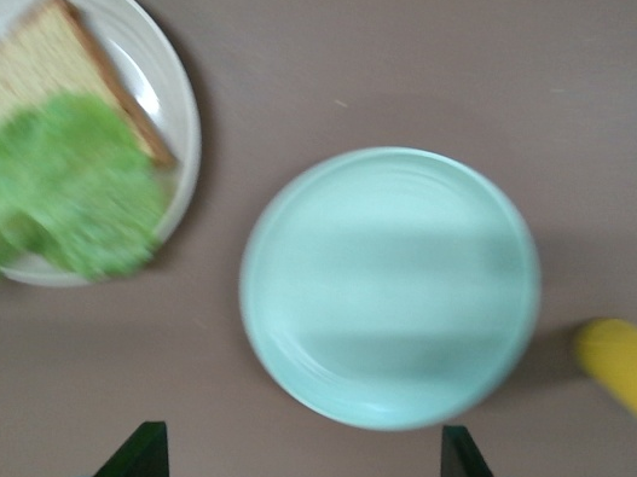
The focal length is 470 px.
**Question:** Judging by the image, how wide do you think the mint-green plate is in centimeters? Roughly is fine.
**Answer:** 20 centimeters

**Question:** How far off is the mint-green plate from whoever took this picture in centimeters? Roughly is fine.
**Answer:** 34 centimeters

